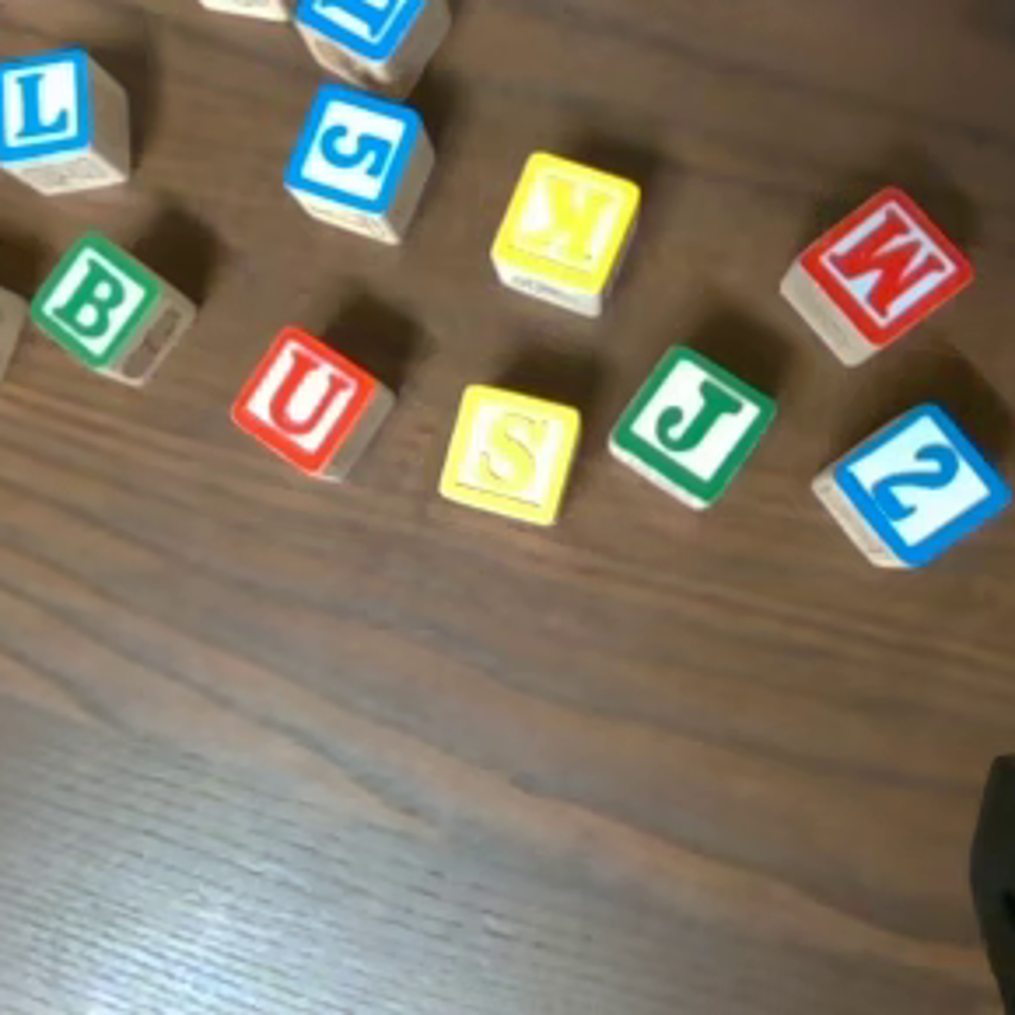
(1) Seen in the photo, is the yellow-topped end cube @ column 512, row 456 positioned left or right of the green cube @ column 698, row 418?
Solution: left
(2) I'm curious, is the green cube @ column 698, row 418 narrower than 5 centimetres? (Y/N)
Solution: Y
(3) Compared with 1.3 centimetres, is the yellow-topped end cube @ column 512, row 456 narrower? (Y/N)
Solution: N
